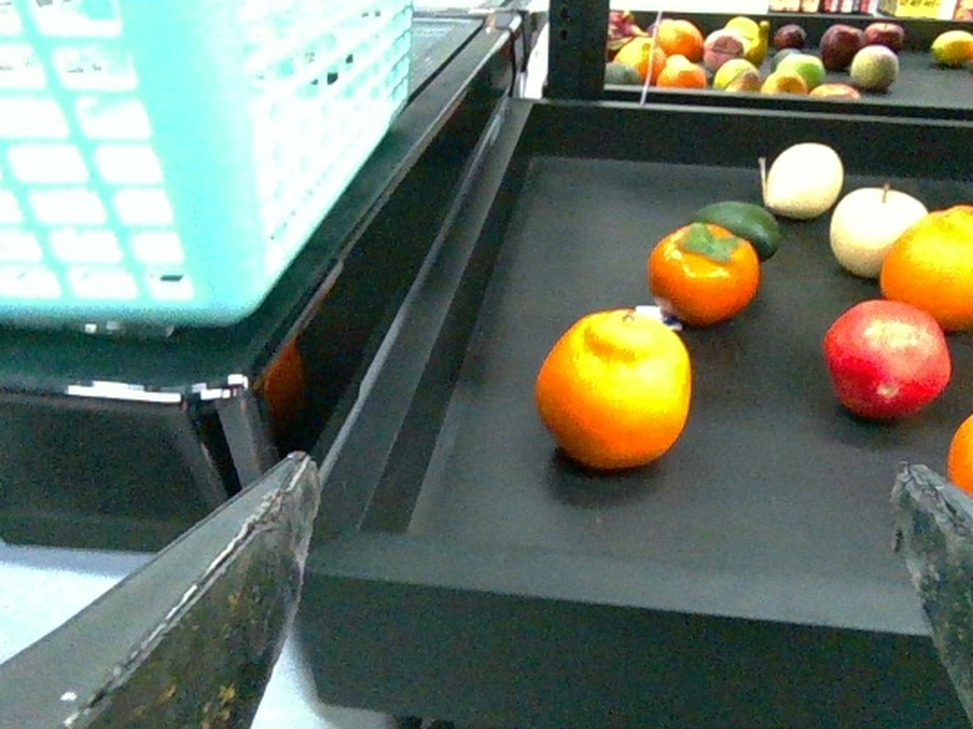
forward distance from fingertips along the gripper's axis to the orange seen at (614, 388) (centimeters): 27.6
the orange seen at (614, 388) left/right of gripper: right
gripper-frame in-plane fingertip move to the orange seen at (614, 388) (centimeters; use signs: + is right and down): 3.6, 17.4
